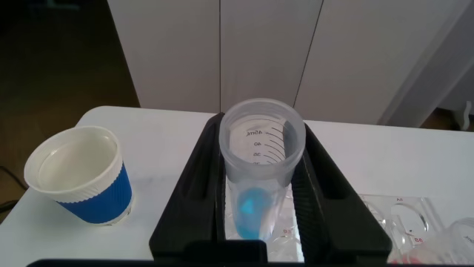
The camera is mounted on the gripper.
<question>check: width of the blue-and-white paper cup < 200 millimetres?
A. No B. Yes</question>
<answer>B</answer>
